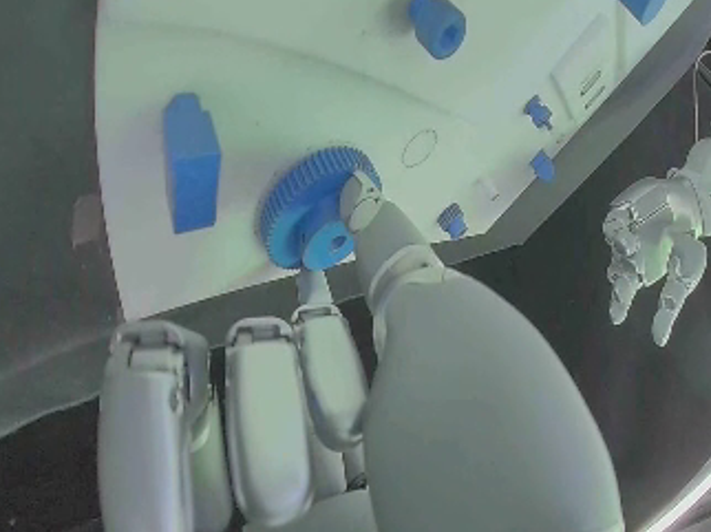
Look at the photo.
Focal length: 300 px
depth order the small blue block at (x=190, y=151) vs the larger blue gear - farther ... the larger blue gear
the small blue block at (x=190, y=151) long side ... 3 cm
